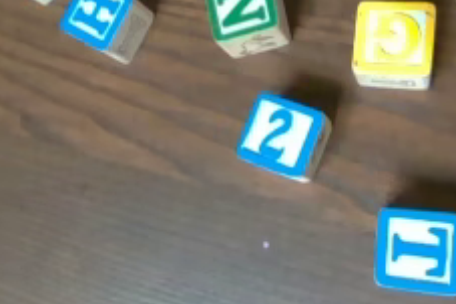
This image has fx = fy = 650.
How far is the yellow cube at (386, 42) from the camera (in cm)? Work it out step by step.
True size ≈ 2.9 cm
Opposite edges: (356, 40), (432, 47)
Size in pixels = sqrt((432 - 356)^2 + (47 - 40)^2) = 76 px
Distance = focal length * true size / size in pixels = 650 * 2.9 / 76 = 24.8 cm
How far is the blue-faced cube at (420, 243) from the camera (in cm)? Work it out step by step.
True size ≈ 3.2 cm
Opposite edges: (416, 293), (423, 209)
Size in pixels = sqrt((423 - 416)^2 + (293 - 209)^2) = 84 px
Distance = focal length * true size / size in pixels = 650 * 3.2 / 84 = 24.8 cm
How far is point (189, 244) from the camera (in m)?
0.312
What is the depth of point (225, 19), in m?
0.291
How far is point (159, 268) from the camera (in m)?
0.316
